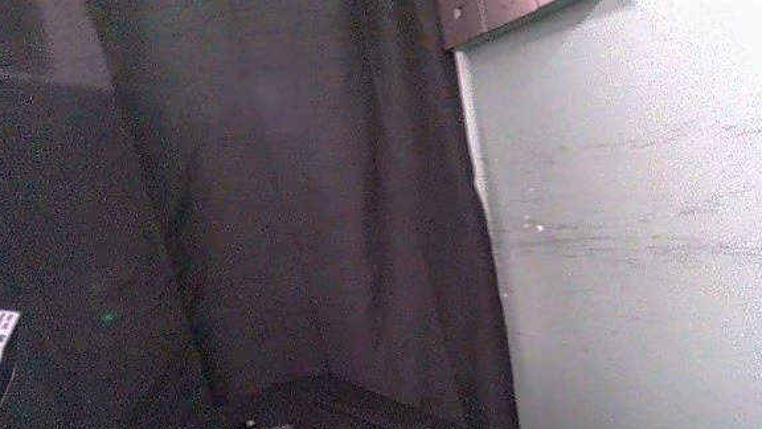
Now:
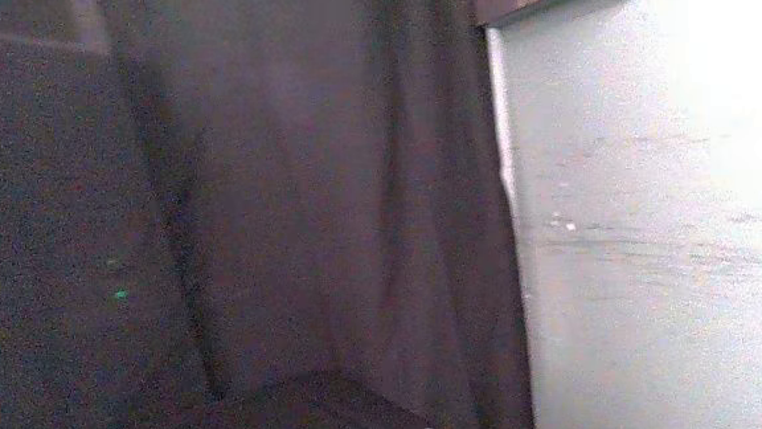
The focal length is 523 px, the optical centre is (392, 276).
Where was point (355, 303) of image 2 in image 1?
[344, 309]
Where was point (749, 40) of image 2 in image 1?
[684, 57]
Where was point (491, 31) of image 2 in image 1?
[458, 54]
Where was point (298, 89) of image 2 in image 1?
[283, 110]
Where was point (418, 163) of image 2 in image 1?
[397, 174]
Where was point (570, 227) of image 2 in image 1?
[540, 228]
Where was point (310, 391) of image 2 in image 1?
[307, 392]
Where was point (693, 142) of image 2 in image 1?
[644, 146]
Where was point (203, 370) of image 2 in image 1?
[204, 379]
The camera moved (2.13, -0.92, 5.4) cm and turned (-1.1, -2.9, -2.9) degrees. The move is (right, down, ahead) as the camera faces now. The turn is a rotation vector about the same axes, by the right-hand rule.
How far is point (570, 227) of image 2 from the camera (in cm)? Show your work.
In image 1: (540, 228)
Lens distortion: small
With the camera's turn undone = (540, 228) rotated by (1.1, 2.9, 2.9) degrees = (572, 225)
Parallax in x = 572 - 570 = 2 px, too small to triangulate
Estimated depth ~ 74.5 cm
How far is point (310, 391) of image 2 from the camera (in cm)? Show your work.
In image 1: (307, 392)
Lens distortion: small
With the camera's turn undone = (307, 392) rotated by (1.1, 2.9, 2.9) degrees = (329, 377)
Parallax in x = 329 - 310 = 19 px
Pixels from centre = 329 - 392 = -63 px
Depth = (focal length * move right - pixels from centre * move ahead) / parallax = (523 * 2.13 - (-63) * 5.4) / 19 = (1113.99 - (-340.2)) / 19 = 1454.19 / 19 = 76.5 cm
